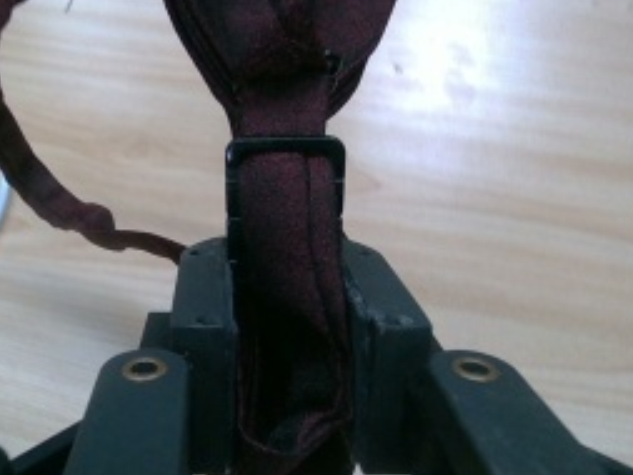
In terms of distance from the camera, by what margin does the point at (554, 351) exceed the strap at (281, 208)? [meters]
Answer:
0.146 meters
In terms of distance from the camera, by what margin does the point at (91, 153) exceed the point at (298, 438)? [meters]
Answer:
0.187 meters
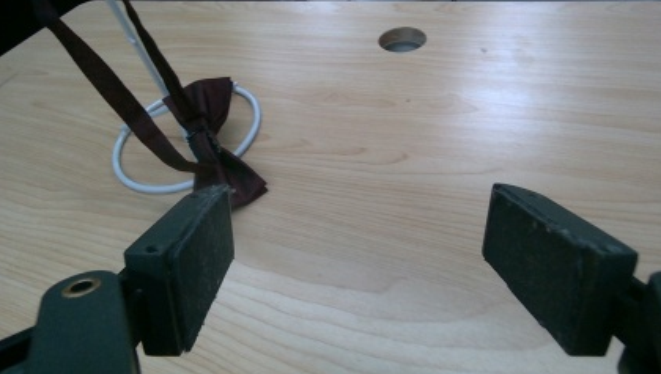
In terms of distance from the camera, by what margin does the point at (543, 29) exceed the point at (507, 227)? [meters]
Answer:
0.237 meters
